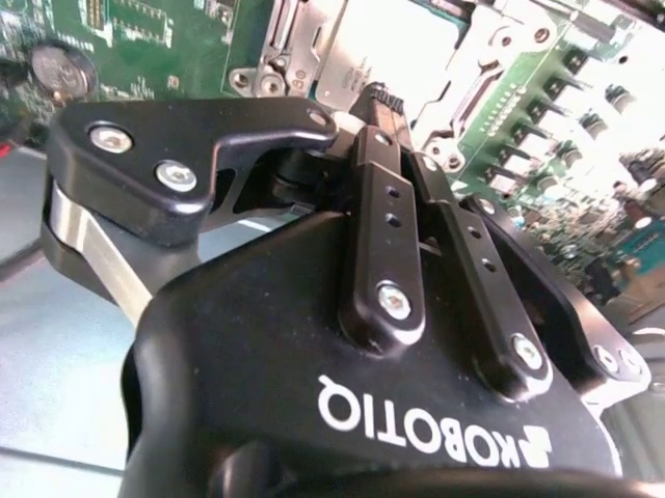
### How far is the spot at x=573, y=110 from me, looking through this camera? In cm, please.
15.4 centimetres.

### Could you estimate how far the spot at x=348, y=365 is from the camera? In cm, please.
5.9 centimetres.

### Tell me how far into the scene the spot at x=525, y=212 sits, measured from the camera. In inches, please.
7.6 inches.

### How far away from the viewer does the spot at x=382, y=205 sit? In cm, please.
8.3 centimetres.

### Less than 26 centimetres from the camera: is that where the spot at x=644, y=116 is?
Yep.

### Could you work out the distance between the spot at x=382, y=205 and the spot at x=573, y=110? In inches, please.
4.6 inches.

